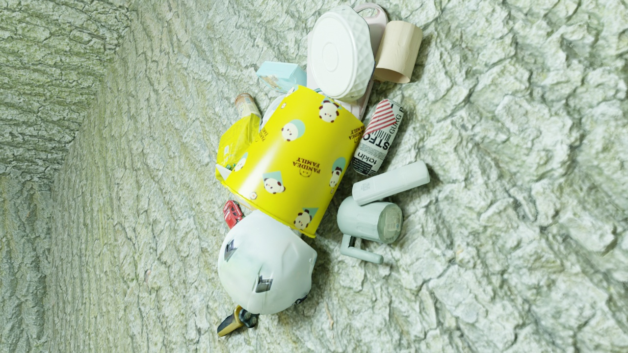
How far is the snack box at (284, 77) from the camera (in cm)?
122.8
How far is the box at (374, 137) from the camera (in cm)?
94.5
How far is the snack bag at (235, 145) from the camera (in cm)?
129.1
